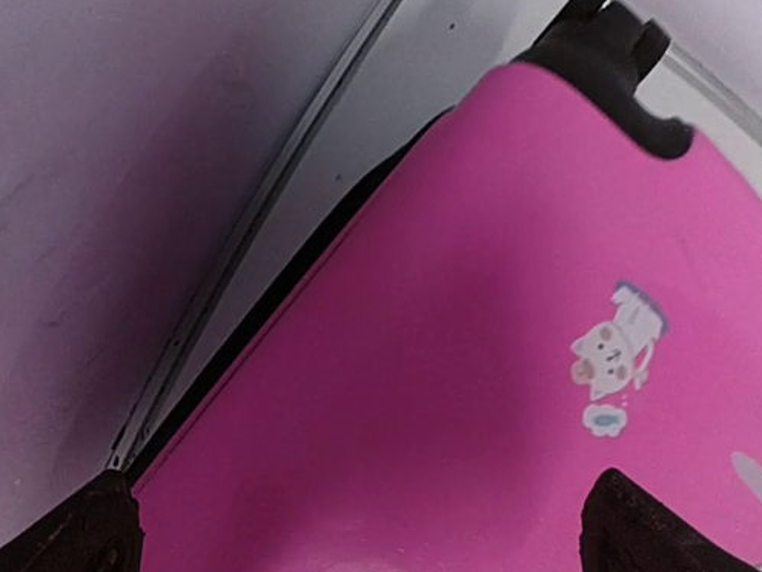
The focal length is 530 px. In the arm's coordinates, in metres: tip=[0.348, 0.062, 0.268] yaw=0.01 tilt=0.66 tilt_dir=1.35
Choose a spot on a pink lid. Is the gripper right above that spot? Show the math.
Pink lid: pixel (503, 342)
Where the gripper would land: (341, 472)
Gap right in the picture ≈ 0.042 m
Gap up in the picture ≈ 0.033 m
Picture right, in the arm's axes = (cos(yaw), sin(yaw)) = (cos(0.01), sin(0.01)) = (1.000, 0.010)
Picture up, in the arm's axes = (-sin(yaw), cos(yaw)) = (-0.010, 1.000)
Move = gap right × picture right + gap up × picture up = 0.042 × (1.000, 0.010) + 0.033 × (-0.010, 1.000) = (0.042, 0.033) m
New position = tip + move = (0.348, 0.062) + (0.042, 0.033) = (0.390, 0.095) m
Length of the move = √(0.042² + 0.033²) = 0.053 m
Lined up (within 0.02 m)? 0.053 ≥ 0.02, so no
